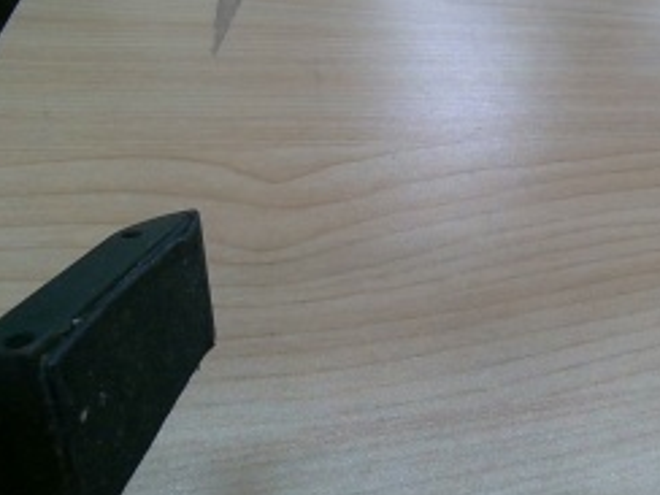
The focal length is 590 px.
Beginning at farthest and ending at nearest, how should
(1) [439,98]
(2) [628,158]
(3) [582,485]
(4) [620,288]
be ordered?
(1) [439,98] → (2) [628,158] → (4) [620,288] → (3) [582,485]

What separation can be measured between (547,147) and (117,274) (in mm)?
144

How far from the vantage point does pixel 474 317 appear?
140 millimetres

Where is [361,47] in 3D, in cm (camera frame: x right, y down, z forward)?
(1.2, -7.4, 21.6)

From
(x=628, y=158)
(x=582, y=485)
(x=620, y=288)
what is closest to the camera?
(x=582, y=485)

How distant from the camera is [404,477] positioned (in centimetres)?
11.7

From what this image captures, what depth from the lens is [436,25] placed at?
22.7cm

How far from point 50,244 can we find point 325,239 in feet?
0.222

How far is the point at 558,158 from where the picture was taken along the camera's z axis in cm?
17.6

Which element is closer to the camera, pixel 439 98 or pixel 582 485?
pixel 582 485

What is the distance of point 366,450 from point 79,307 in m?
0.070

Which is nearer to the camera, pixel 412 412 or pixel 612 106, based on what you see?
pixel 412 412

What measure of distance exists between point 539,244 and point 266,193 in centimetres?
7.7

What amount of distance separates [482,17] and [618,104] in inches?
2.76

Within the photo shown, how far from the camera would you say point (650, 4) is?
0.241 m

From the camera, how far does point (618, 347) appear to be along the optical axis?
13.3 centimetres

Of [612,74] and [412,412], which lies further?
[612,74]

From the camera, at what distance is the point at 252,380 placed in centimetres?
13.2

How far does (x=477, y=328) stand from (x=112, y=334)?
0.290 feet

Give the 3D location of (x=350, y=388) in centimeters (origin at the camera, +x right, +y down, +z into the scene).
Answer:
(0.5, 3.0, 13.0)

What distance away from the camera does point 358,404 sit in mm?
127

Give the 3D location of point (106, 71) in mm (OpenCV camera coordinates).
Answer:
(-73, -59, 207)

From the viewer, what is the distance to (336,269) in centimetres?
15.0
